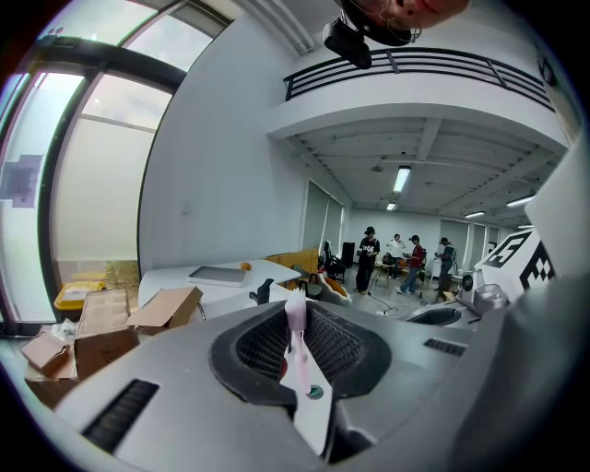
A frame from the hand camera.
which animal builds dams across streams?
a beaver
Tell me how far into the scene pixel (x=343, y=240) sits, measured from the camera. Measure in meters.
5.92 m
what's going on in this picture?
it's a fisheye view from a gripper holding something slim and pink in a big white room, with cardboard boxes and a table on the left and people in the background.
From the camera, how far is pixel (x=394, y=301) (meters)?
2.69 m
Which is the closer of the two, the slim pink-and-white plastic toothbrush at (x=296, y=316) or pixel (x=409, y=246)?
the slim pink-and-white plastic toothbrush at (x=296, y=316)
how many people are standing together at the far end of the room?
there are four people standing back there.
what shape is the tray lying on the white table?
rectangular
